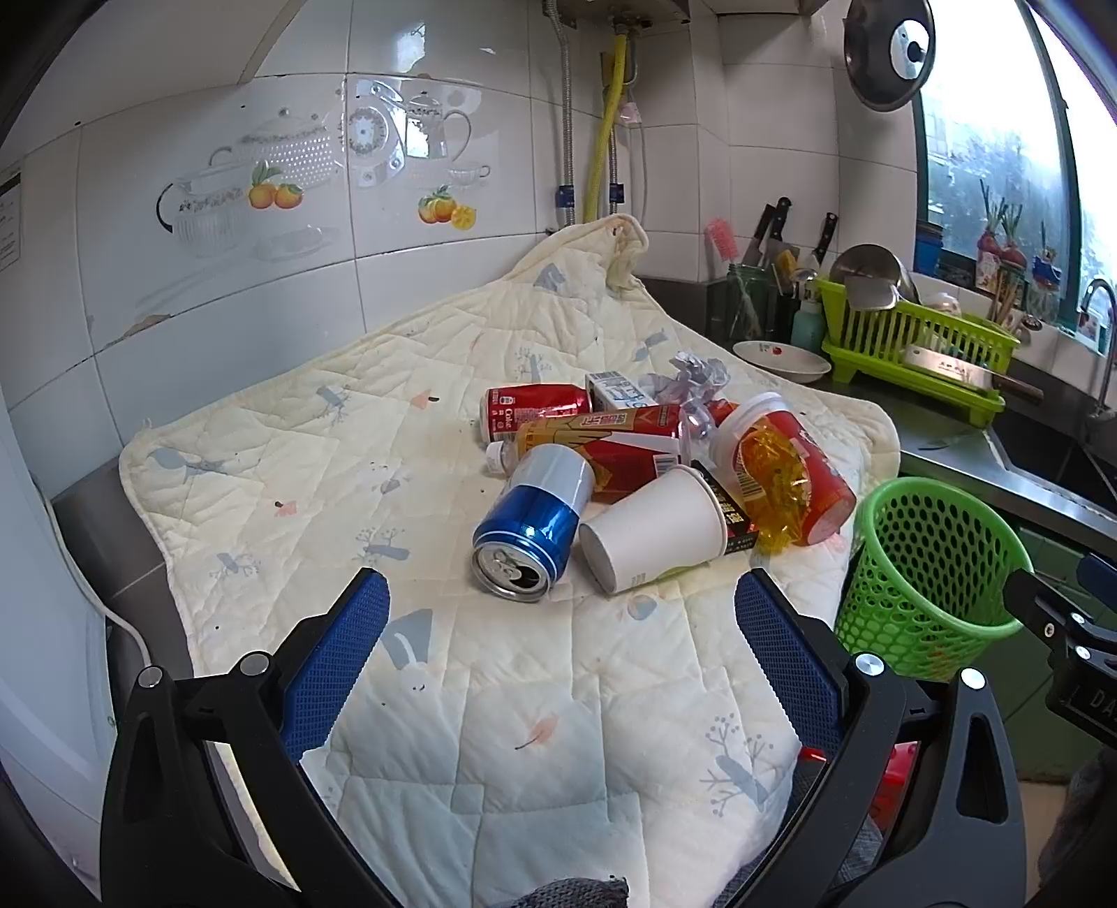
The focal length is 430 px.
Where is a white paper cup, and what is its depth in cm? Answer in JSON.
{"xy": [657, 531], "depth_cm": 26.9}
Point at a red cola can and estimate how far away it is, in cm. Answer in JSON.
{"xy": [535, 406], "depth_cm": 43.2}
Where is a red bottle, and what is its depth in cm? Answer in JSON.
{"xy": [601, 441], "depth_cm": 33.8}
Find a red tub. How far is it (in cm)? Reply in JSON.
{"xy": [825, 482], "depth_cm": 29.1}
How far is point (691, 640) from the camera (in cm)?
24.7
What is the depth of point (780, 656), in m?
0.080
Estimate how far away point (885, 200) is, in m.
0.645
